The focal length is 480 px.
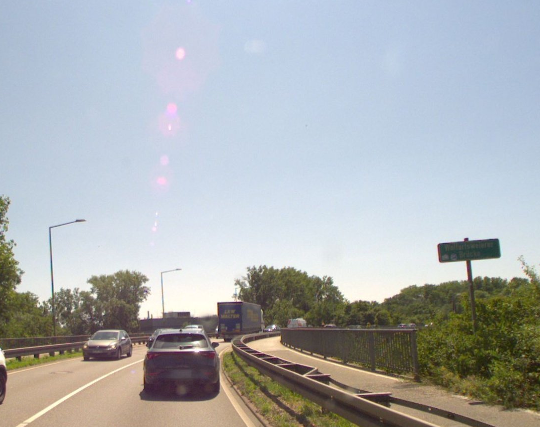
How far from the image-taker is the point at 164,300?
57.8m

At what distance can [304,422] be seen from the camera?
612 centimetres

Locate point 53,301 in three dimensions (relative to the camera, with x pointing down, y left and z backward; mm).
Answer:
(5402, 14346, -29544)

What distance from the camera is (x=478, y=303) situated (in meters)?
9.93

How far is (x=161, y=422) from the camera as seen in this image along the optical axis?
6.81 metres

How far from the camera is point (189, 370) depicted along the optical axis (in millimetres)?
9431

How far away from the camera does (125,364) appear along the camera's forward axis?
18088 millimetres

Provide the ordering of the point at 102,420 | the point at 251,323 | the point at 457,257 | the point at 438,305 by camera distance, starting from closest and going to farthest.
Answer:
the point at 102,420
the point at 457,257
the point at 438,305
the point at 251,323

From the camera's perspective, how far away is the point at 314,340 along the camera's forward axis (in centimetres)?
1907

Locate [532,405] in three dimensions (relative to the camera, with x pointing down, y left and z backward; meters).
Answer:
(2.58, -3.37, -7.20)

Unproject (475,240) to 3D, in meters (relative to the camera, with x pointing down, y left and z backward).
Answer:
(0.57, -3.38, -9.79)

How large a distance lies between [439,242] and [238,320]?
39.9 meters

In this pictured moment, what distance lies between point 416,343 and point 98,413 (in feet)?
22.7

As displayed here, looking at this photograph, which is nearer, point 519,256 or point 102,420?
point 102,420

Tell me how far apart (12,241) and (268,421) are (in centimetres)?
2094

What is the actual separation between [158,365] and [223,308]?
3941 cm

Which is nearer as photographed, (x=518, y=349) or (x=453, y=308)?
(x=518, y=349)

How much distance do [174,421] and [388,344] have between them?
20.8 ft

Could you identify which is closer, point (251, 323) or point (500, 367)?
point (500, 367)

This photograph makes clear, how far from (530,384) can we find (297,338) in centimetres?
1620

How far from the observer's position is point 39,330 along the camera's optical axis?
29.3m

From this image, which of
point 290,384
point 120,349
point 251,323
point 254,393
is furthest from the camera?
point 251,323

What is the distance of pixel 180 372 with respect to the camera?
30.9 feet
